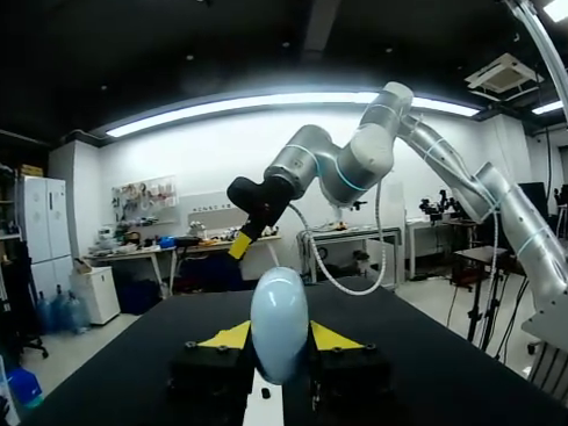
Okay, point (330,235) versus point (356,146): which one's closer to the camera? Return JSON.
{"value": "point (356,146)"}
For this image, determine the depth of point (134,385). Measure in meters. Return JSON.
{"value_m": 0.26}
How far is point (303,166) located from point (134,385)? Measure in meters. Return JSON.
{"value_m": 0.51}
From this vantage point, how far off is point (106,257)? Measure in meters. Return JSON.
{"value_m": 2.52}
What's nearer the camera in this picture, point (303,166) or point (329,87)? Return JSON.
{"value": "point (303,166)"}
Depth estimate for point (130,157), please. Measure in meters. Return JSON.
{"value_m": 3.23}
